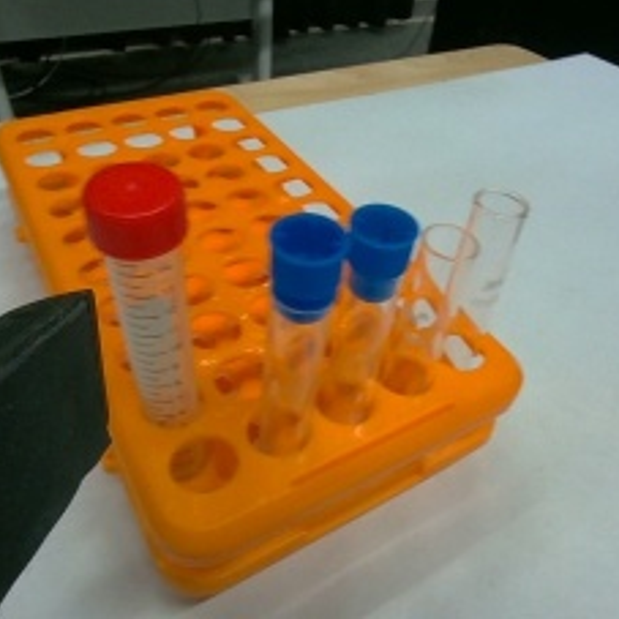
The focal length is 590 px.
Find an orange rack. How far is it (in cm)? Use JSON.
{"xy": [233, 503], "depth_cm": 15.1}
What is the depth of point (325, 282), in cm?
11.9
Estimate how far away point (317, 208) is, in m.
0.265
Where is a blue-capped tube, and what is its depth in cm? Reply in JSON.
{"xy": [309, 238], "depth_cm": 12.3}
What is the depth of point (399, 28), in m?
2.576
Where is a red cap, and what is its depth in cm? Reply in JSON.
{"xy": [132, 194], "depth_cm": 12.0}
